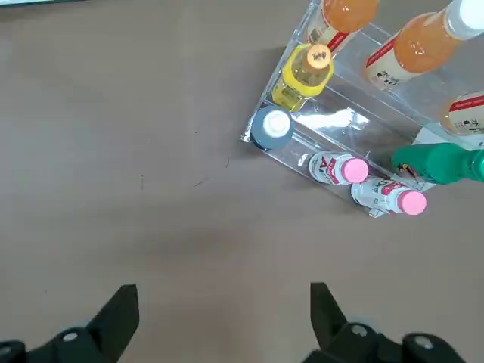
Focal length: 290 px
Operator: From the wrist camera's view, if the gripper slides right, is it moving away from or toward the paler yellow bottle at x=308, y=68?
Robot: Toward
Operator: An instruction says 'move ___ from the paler yellow bottle at x=308, y=68 to reach the orange bottle at x=426, y=43' in the camera's view. Which word would make it wrong, left or right?
Robot: Left
Operator: If a curtain were drawn across the photo starting from the left edge, would the orange bottle at x=426, y=43 be hidden before the centre is?
Robot: No
